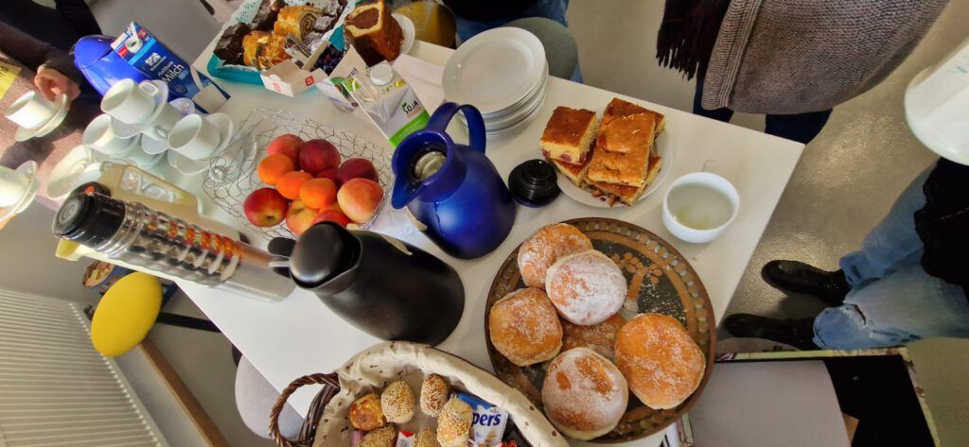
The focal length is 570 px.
Input: width of the blue thermos jug at (452, 186)? (in m)
Output: 0.173 meters
Input: width of the powdered sugar donut at (583, 394)? (in m)
Output: 0.093 meters
Input: width of the bread roll at (659, 360)? (in m)
Output: 0.086 meters
